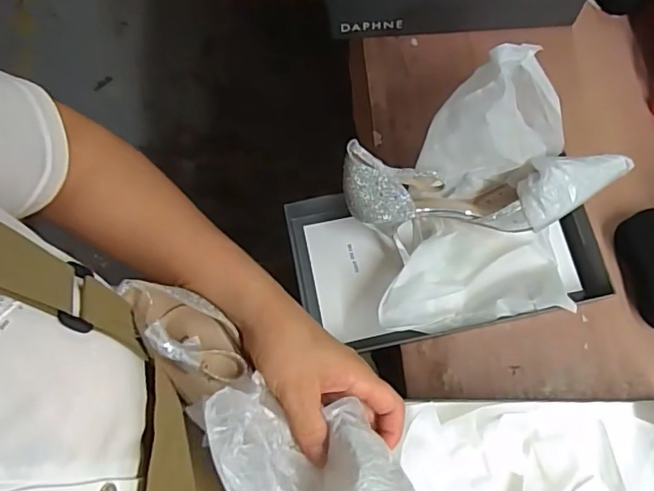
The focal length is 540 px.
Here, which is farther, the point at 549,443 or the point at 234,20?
the point at 234,20

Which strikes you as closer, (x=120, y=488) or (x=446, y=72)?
(x=120, y=488)

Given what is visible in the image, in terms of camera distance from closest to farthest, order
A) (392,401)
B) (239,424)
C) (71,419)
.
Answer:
(71,419)
(239,424)
(392,401)

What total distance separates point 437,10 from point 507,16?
0.091m

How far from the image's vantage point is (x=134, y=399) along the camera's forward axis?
0.300 metres

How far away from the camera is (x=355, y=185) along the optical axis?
51.2 cm

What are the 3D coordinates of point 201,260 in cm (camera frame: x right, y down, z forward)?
(-8.9, 1.1, 39.7)

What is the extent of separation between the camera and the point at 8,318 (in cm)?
25.0

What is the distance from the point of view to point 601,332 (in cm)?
53.8

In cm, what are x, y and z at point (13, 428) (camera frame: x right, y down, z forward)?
(-13.1, 7.7, 23.9)

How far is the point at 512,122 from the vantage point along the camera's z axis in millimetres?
513

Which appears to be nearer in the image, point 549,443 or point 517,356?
point 549,443

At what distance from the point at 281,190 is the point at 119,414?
1.033 metres

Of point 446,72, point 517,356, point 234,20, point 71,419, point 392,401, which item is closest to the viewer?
point 71,419

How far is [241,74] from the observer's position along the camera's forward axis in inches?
57.18

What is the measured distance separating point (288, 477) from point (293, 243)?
0.931ft

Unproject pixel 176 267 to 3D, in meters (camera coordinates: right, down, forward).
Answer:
(-0.106, 0.015, 0.394)

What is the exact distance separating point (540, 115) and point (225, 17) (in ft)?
3.549

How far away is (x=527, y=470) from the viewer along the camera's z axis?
478 mm

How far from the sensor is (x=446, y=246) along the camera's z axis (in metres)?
0.547

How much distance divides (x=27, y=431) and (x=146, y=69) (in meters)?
1.423

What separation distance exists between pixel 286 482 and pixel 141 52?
55.21 inches

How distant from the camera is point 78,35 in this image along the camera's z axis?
1.514 metres
